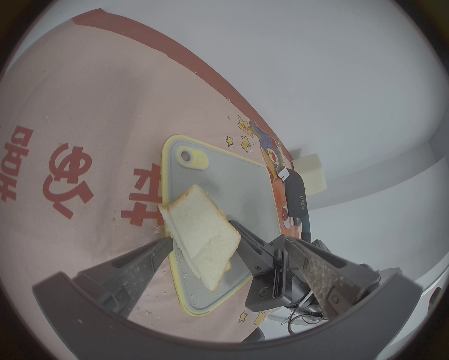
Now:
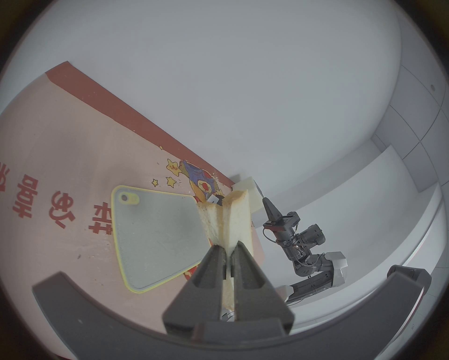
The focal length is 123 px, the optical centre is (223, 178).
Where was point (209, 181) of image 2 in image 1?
[276, 151]
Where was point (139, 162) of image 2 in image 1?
[206, 110]
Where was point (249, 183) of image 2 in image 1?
[315, 161]
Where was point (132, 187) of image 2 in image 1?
[198, 141]
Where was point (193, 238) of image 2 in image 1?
[267, 223]
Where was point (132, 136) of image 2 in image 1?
[193, 77]
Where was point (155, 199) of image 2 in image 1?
[229, 164]
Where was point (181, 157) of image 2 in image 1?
[250, 117]
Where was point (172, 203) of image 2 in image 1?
[248, 172]
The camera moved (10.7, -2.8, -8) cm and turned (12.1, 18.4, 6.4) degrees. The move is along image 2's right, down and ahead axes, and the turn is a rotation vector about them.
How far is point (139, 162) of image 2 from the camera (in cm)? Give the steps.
Match in image 1: (206, 110)
Lens distortion: too large to triangulate
Estimated depth ≈ 27.0 cm
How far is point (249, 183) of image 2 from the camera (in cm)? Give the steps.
Match in image 1: (315, 161)
Lens distortion: too large to triangulate
Estimated depth ≈ 74.2 cm
